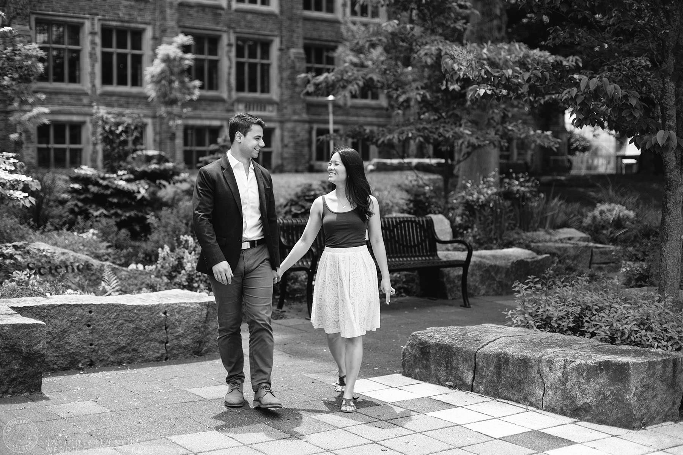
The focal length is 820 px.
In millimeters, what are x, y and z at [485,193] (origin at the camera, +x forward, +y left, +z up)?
(14672, -2585, 618)

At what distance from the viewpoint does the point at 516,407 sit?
18.3 feet

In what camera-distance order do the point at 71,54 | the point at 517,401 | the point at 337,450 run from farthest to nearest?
the point at 71,54 > the point at 517,401 > the point at 337,450

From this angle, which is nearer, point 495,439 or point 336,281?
point 495,439

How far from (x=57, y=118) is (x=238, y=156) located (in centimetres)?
2458

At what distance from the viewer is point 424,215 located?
49.4ft

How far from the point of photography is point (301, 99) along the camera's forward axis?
33.0 metres

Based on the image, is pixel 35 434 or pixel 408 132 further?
pixel 408 132

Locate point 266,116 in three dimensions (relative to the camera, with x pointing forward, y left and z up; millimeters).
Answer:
(32562, 2993, 4433)

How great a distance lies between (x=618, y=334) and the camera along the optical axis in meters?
5.91

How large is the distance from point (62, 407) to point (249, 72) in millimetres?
28529

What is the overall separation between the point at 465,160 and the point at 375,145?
8.94ft

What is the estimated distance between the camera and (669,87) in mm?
6902

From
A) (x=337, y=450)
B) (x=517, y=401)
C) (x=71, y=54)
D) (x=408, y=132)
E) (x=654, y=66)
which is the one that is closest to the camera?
(x=337, y=450)

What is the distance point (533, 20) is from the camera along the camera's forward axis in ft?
26.5

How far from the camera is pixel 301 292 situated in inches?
414

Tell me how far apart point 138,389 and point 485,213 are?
930 cm

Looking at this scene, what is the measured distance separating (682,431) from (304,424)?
2.35m

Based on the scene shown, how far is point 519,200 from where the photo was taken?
51.5 feet

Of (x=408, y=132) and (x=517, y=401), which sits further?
(x=408, y=132)

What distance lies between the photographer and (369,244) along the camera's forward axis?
32.5 ft

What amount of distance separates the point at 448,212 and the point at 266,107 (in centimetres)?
1914

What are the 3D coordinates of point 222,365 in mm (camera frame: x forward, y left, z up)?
(6879, 1004, -1164)
